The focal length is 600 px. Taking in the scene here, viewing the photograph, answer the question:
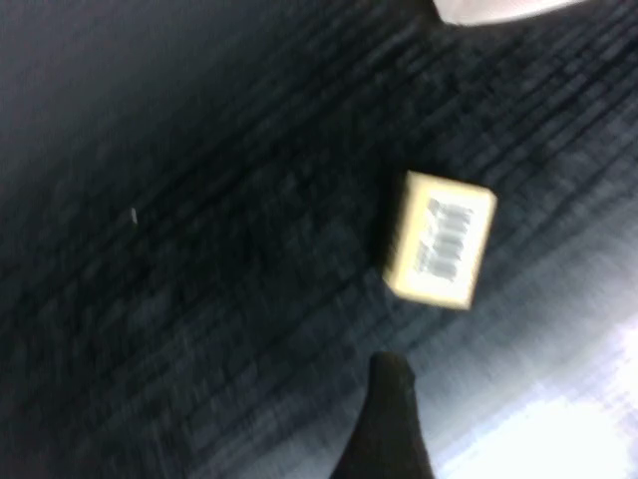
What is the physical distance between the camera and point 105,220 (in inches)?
6.98

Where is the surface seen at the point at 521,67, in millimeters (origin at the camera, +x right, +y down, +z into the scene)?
(60, -52, 176)

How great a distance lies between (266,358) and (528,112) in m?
0.107

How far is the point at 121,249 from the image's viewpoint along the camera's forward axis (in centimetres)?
17.9

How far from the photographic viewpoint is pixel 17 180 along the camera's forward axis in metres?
0.177

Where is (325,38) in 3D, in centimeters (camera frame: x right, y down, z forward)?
(0.3, -6.0, 17.3)

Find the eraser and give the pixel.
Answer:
(441, 252)

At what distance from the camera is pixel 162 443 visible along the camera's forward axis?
189 millimetres

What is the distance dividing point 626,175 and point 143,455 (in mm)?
170

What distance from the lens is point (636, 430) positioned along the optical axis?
0.190 meters

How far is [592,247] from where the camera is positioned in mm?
183

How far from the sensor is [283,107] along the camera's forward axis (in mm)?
175

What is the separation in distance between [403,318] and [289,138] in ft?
0.212

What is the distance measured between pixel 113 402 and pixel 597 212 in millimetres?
158

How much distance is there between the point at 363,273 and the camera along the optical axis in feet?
0.599
